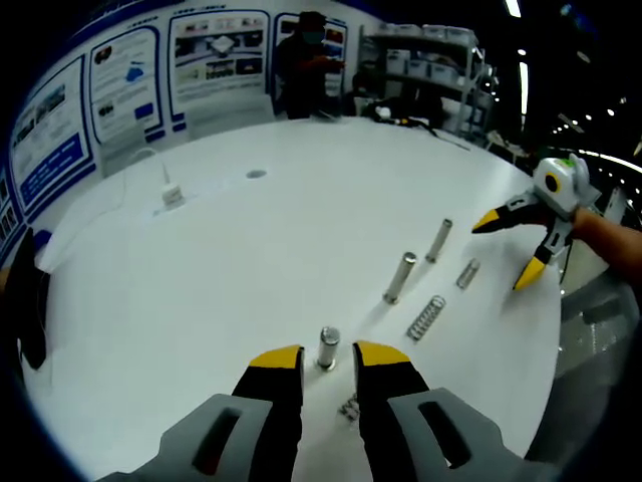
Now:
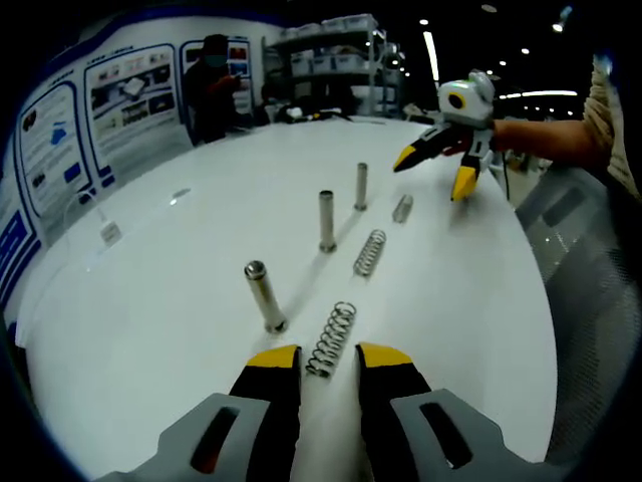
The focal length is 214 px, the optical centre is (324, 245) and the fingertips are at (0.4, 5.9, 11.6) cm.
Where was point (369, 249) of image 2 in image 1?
[426, 316]
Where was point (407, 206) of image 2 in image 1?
[473, 270]
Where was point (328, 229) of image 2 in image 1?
[399, 282]
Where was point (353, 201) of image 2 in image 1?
[426, 250]
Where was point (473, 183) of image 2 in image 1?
[538, 276]
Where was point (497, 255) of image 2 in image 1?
[529, 348]
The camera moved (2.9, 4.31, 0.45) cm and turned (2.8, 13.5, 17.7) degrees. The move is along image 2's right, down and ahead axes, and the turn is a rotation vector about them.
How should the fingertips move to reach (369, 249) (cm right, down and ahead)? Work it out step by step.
In image 1: (426, 316)
Lens distortion: noticeable, but triangulation still works here
Without the rotation = (426, 316) rotated by (-2.8, -13.5, -17.7) degrees = (388, 296)
Parallax in y = 296 - 249 = 47 px
Pixels from centre = 296 - 245 = 51 px
Depth = (focal length * move down - pixels from centre * move ahead) / parallax = (214 * 4.31 - 51 * 0.45) / 47 = (922.34 - 22.95) / 47 = 899.39 / 47 = 19.1 cm
Right of the camera = (x - centre x) * depth / focal length = (369 - 324) * 19.1 / 214 = 4.0 cm
Down from the camera = (y - centre y) * depth / focal length = (249 - 245) * 19.1 / 214 = 0.4 cm
From the fingertips = (right, down, depth) - fingertips = (4.0, 0.4, 19.1) - (0.4, 5.9, 11.6) = (3.6, -5.5, 7.5) cm
Would closing now pinch that exact spot? no
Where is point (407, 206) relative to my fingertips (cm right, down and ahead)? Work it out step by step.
In image 1: (473, 270)
Lens distortion: noticeable, but triangulation still works here
Without the rotation = (473, 270) rotated by (-2.8, -13.5, -17.7) degrees = (410, 243)
Parallax in y = 243 - 206 = 37 px
Pixels from centre = 243 - 245 = -2 px
Depth = (focal length * move down - pixels from centre * move ahead) / parallax = (214 * 4.31 - (-2) * 0.45) / 37 = (922.34 - (-0.9)) / 37 = 923.24 / 37 = 25.0 cm
Right of the camera ≈ 10.4 cm
Down from the camera ≈ -4.9 cm
From the fingertips = (right, down, depth) - fingertips = (10.4, -4.9, 25.0) - (0.4, 5.9, 11.6) = (10.0, -10.8, 13.4) cm
Would closing now pinch that exact spot? no
